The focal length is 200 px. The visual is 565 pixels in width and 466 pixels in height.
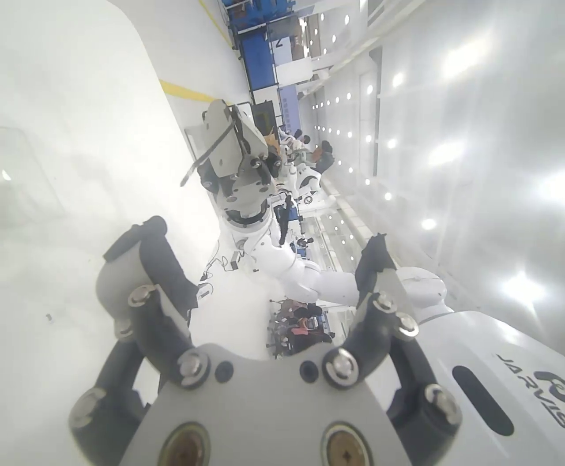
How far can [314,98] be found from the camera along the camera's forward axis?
6.532m

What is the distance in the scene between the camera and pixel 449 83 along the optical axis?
3.510 metres

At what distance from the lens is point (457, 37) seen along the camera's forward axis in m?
3.286

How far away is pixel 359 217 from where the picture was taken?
6324 millimetres

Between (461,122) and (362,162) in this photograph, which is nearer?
(461,122)

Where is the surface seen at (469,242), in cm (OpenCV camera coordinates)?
(369.8, 20.7, 367.7)

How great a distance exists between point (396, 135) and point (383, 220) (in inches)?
86.05

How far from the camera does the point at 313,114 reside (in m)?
6.665

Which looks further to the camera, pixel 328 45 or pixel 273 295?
pixel 328 45

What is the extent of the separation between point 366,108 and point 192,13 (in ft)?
15.429

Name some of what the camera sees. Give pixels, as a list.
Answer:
- thin black plastic zip tie (207,156)

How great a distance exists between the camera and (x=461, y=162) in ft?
11.695

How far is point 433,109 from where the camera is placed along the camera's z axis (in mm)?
3837

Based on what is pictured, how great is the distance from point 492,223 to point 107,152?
4972 mm

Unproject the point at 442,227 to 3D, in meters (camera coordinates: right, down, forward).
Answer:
(3.553, -0.072, 4.090)

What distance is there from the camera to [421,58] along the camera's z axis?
3879 mm

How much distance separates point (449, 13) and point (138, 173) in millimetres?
5664

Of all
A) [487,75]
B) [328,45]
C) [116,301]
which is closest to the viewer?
[116,301]
